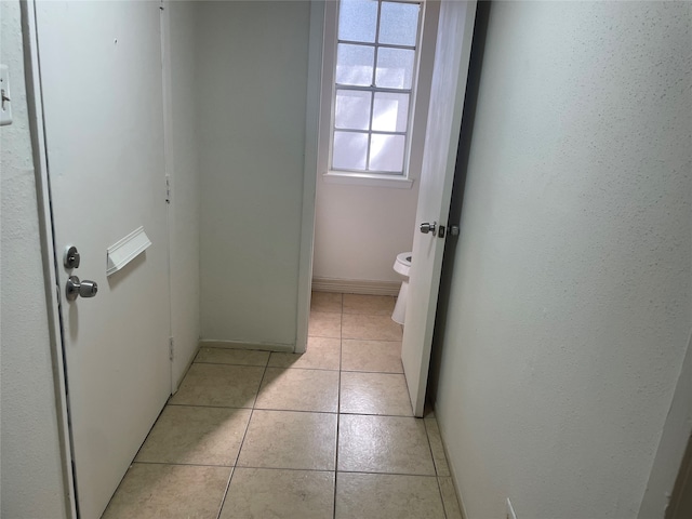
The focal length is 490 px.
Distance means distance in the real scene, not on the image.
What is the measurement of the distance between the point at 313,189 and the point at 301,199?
0.27 ft

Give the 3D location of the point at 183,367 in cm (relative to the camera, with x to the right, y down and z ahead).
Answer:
(-79, 52, 239)

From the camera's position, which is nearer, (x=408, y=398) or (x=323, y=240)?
(x=408, y=398)

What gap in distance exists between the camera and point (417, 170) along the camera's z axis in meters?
3.39

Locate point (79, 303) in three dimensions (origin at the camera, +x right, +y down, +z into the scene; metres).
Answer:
(-0.70, 0.12, 1.30)

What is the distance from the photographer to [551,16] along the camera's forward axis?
1.17m

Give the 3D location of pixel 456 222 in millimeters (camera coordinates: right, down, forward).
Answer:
(459, -154, 2037)

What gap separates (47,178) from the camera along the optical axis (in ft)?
3.66

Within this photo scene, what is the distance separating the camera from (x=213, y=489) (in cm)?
173

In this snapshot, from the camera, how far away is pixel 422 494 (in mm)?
1765

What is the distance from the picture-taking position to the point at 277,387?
93.7 inches

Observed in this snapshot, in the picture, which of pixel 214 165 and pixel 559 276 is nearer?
pixel 559 276

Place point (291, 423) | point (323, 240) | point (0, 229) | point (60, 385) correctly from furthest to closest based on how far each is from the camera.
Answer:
1. point (323, 240)
2. point (291, 423)
3. point (60, 385)
4. point (0, 229)

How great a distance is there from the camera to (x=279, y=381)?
7.98 feet

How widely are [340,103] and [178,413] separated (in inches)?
87.7

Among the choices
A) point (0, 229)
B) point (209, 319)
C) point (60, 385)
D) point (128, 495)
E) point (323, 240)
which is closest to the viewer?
point (0, 229)

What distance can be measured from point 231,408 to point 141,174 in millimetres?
1097

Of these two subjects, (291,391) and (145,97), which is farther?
(291,391)

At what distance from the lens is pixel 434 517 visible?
65.6 inches

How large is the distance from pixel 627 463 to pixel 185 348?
205 centimetres

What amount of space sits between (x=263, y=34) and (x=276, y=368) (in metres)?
1.63

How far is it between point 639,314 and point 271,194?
1940 millimetres

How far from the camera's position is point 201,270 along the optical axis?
2588 millimetres
